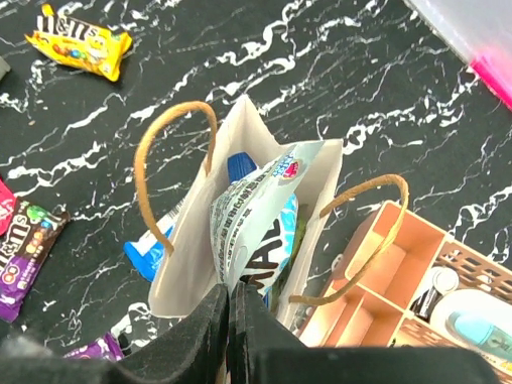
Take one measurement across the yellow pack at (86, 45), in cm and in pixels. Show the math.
True size ≈ 10.5 cm
Endpoints: (37, 27), (121, 58)
Size in pixels = √((121 − 37)² + (58 − 27)²) = 90 px
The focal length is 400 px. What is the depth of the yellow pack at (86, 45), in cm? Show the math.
Distance from the camera = focal length × true size / size in pixels = 400 × 10.5 / 90 = 46.7 cm
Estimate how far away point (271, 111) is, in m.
0.47
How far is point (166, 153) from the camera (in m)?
0.46
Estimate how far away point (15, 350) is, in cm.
41.8
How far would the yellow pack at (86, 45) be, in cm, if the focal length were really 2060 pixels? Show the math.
Distance from the camera = focal length × true size / size in pixels = 2060 × 10.5 / 90 = 240.3 cm
